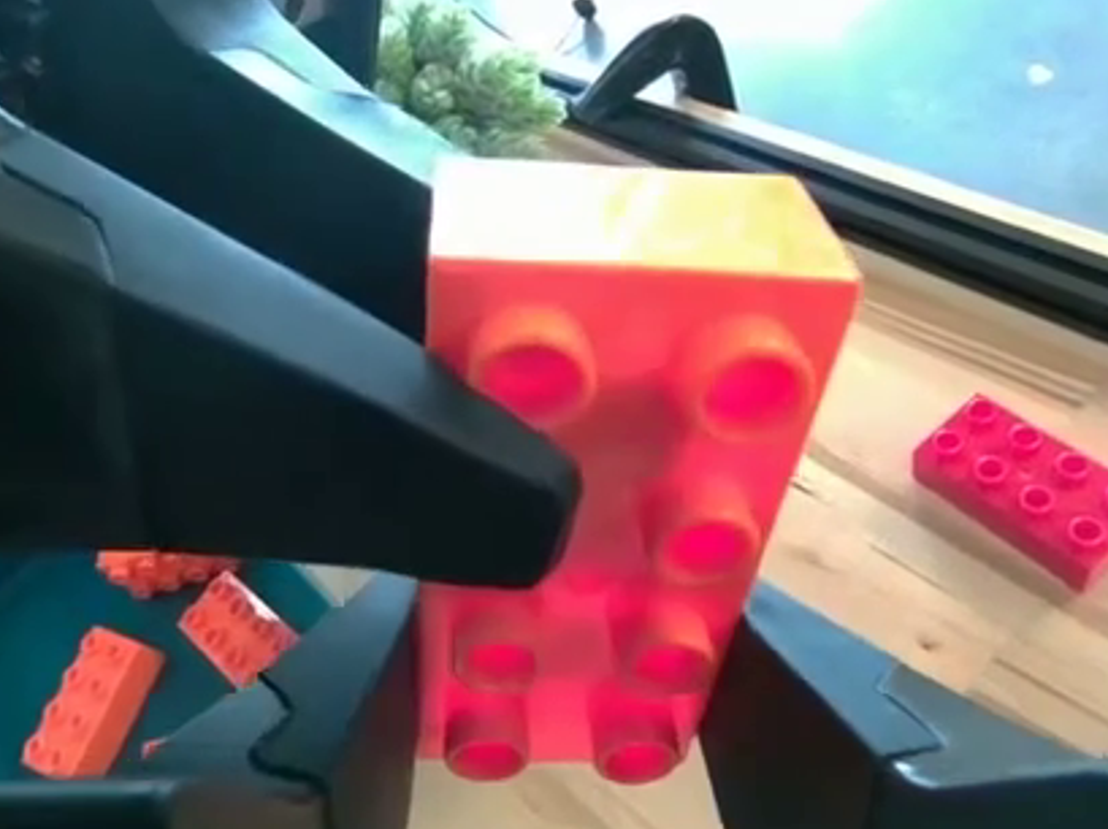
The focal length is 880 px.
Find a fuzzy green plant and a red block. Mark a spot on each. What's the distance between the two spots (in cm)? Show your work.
Fuzzy green plant: pixel (467, 88), depth: about 36.1 cm
Red block: pixel (1052, 499), depth: about 27.7 cm
Gap across the image: about 24.9 cm
Depth gap = 36.1 - 27.7 = 8.4 cm
Distance = sqrt(gap across the image^2 + depth gap^2) = sqrt(24.9^2 + 8.4^2) = 26.3 cm
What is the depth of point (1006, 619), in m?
0.285
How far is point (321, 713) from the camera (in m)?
0.068
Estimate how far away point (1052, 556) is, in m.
0.279
